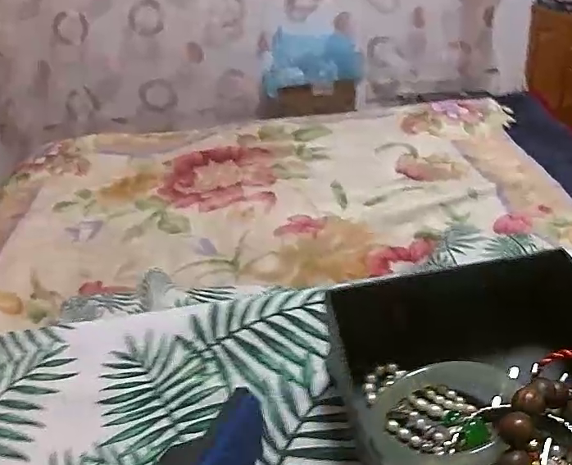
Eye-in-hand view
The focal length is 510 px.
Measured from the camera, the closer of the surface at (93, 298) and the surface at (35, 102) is the surface at (93, 298).
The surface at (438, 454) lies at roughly 17.6 centimetres from the camera.
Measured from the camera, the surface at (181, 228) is 95.3 centimetres away.
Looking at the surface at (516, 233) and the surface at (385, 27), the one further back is the surface at (385, 27).
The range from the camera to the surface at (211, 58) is 193.2 centimetres.
